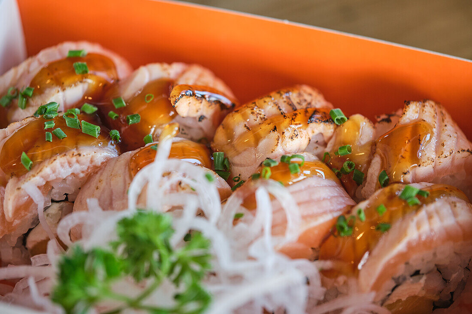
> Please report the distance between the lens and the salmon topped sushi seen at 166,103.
18 cm
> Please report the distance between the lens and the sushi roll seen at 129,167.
16 cm
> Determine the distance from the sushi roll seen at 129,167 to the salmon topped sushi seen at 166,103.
3 cm
